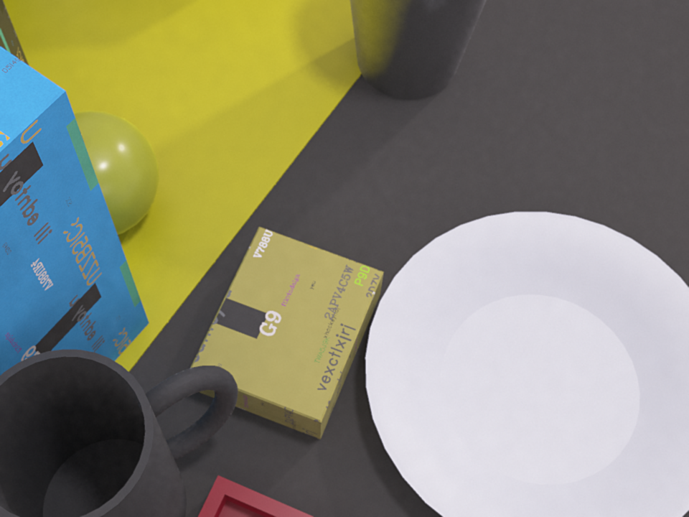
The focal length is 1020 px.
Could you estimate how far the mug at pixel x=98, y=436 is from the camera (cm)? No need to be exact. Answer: 47 cm
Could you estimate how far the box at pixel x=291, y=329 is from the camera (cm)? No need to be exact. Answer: 48 cm
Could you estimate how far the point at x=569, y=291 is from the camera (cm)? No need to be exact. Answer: 52 cm
